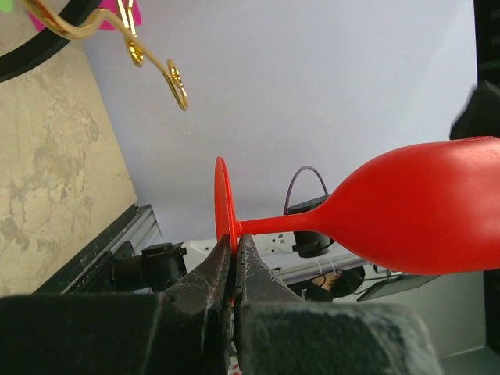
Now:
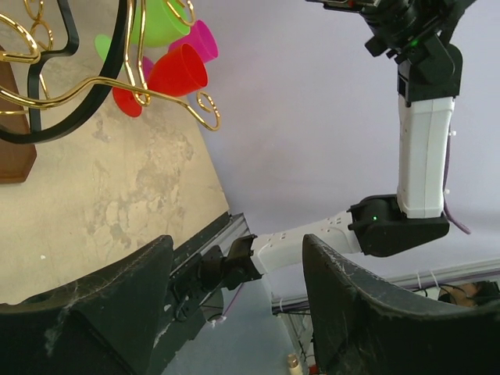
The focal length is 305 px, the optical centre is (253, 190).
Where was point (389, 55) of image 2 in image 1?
moved
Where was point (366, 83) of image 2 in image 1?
[288, 83]
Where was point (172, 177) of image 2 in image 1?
[76, 161]
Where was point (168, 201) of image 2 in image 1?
[73, 189]
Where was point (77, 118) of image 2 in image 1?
[14, 65]
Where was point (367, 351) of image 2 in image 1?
on the gripper
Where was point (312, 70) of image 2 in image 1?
[237, 61]
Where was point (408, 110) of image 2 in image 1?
moved
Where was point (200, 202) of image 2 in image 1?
[108, 192]
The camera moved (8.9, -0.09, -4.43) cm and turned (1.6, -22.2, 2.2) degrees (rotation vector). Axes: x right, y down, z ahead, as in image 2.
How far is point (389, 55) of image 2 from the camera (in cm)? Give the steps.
In image 1: it moved, so can't triangulate
Depth ≈ 39.5 cm
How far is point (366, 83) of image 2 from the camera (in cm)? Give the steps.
In image 1: (288, 83)
Lens distortion: small
Corrected for the turn = (288, 83) rotated by (-1.6, 22.2, -2.2) degrees = (414, 76)
Shift in x = 414 − 366 = 48 px
Pixels from centre = 414 − 253 = 161 px
Depth = (focal length × move right − pixels from centre × move ahead) ÷ shift = (305 × 8.9 − 161 × (-4.43)) ÷ 48 = (2714.5 − (-713.23)) ÷ 48 = 3427.73 ÷ 48 = 71.4 cm
